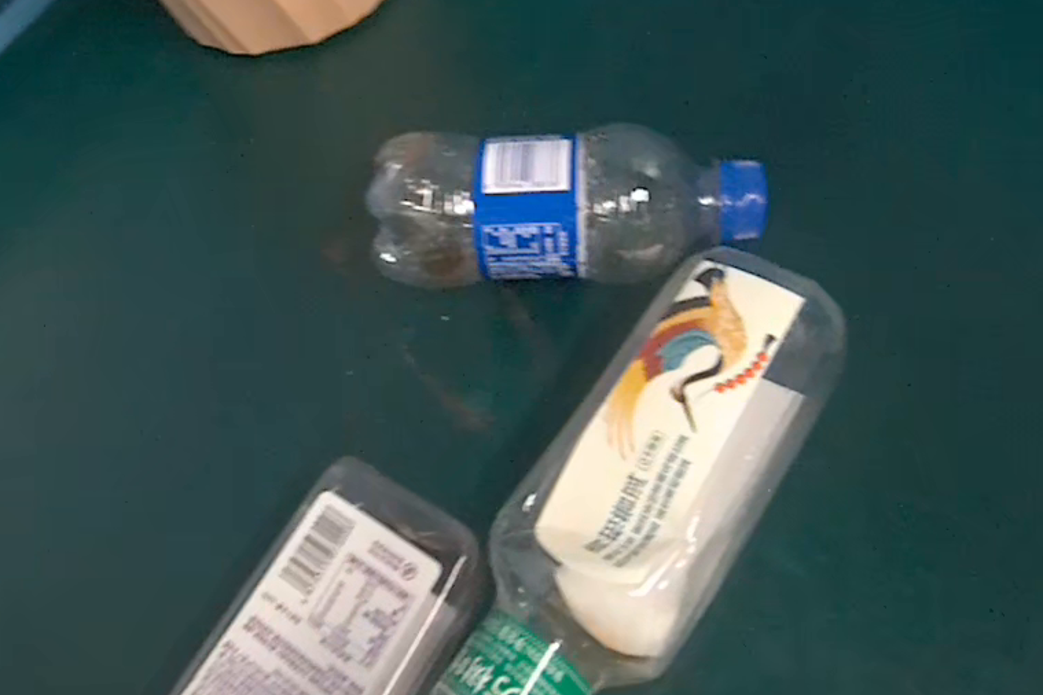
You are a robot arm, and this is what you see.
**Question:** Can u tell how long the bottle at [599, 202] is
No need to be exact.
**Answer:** approximately 16 cm

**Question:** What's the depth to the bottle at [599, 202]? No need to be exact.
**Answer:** approximately 35 cm

